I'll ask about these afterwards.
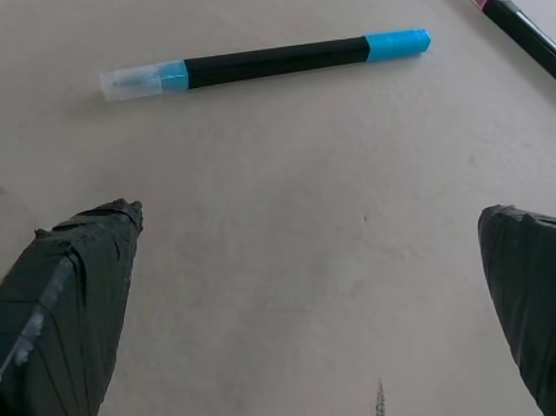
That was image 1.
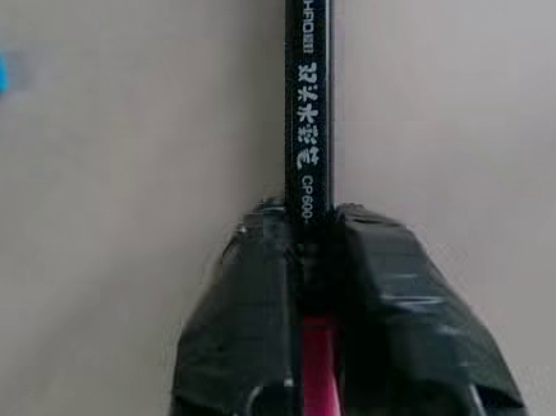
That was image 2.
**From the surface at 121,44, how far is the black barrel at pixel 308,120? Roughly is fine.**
0.04 m

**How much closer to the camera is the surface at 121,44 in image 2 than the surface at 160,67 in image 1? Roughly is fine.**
0.06 m

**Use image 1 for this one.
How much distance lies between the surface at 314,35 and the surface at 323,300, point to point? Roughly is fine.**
0.11 m

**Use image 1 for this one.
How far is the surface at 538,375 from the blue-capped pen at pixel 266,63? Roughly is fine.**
0.13 m

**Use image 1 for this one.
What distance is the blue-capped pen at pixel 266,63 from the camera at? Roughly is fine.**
0.18 m

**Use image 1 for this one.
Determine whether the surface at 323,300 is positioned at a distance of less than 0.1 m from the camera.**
No

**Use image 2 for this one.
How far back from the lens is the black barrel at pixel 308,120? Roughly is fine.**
0.09 m

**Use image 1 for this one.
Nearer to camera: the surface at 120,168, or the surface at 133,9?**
The surface at 120,168

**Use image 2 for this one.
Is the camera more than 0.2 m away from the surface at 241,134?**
No

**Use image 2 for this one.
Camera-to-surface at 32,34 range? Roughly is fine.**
0.10 m

